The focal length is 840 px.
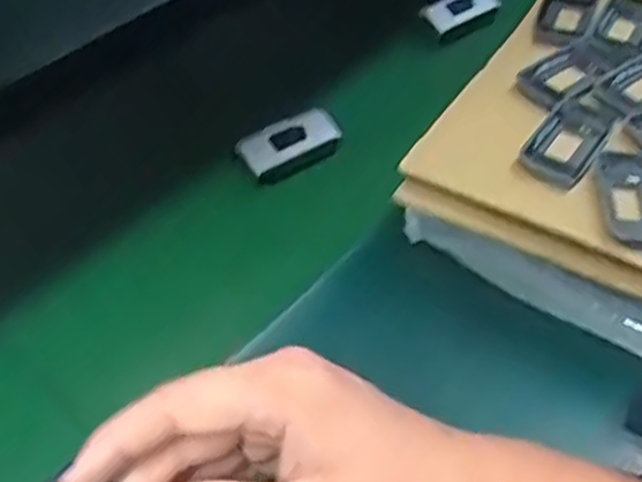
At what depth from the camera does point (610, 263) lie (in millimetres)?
453

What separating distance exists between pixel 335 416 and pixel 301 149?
32.4cm

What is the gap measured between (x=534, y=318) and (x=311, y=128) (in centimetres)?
21.8

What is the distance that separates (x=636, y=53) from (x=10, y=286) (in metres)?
0.804

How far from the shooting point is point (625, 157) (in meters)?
0.494

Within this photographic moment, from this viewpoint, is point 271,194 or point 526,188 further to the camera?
point 271,194

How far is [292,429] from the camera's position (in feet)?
1.002

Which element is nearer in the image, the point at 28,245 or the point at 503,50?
the point at 503,50

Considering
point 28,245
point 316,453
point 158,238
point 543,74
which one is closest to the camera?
point 316,453

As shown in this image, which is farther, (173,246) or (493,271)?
(173,246)

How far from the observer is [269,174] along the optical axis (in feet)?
1.939

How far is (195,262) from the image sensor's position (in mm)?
565

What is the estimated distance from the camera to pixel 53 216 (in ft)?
3.641

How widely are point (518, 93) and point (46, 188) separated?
73.7 cm

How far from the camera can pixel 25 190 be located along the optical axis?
108.6 cm

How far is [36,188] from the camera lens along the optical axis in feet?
3.579

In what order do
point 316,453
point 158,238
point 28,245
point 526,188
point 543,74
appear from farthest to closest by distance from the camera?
point 28,245, point 158,238, point 543,74, point 526,188, point 316,453

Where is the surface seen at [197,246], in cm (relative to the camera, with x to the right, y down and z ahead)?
(-8.4, 0.4, 57.6)

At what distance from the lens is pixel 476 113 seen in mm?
517

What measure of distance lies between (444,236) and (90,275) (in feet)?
0.863

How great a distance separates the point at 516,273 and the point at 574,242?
6.3 centimetres

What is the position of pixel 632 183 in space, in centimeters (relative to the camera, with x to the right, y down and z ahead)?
(17.9, -3.3, 48.4)

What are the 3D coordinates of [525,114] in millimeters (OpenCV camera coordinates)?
(129, -80, 531)
